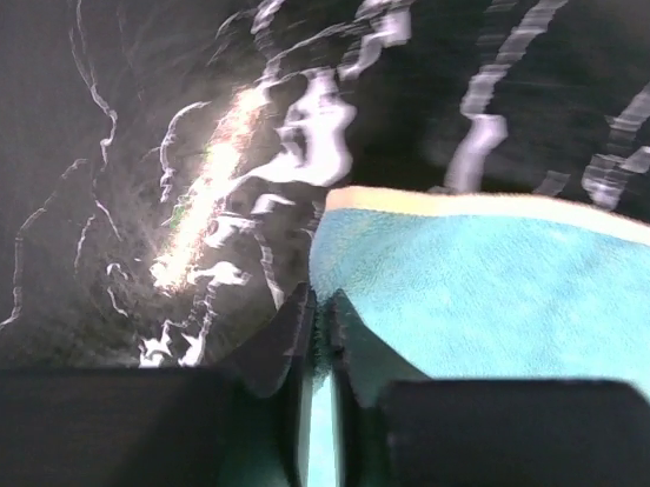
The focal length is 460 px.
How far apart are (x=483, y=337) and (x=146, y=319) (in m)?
0.136

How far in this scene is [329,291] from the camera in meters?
0.158

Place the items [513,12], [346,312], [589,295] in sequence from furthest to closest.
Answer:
[589,295], [513,12], [346,312]

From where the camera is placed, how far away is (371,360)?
0.088m

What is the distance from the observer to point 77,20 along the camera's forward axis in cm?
15.6

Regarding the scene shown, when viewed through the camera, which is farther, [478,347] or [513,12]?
[478,347]

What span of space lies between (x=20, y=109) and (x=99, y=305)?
0.262 ft

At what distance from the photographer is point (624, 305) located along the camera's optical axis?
174 mm

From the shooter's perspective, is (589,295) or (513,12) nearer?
(513,12)

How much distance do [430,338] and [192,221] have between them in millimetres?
102

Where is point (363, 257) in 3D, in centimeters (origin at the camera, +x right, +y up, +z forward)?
(1.3, -0.5, 15.9)

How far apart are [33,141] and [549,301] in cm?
20.2

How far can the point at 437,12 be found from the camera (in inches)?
5.95

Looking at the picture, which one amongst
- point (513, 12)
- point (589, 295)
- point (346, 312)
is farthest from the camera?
point (589, 295)

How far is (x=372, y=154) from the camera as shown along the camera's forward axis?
166mm

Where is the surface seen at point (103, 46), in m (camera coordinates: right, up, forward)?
(-0.077, 0.069, 0.159)

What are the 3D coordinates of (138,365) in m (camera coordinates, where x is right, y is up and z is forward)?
(-0.080, -0.052, 0.196)

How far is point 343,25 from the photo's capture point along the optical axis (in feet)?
0.504

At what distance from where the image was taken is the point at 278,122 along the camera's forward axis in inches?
6.45

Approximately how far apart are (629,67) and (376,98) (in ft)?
0.283

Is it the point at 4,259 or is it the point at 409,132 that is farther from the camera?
the point at 4,259

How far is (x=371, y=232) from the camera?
158 millimetres

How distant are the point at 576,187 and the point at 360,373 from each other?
0.130 metres
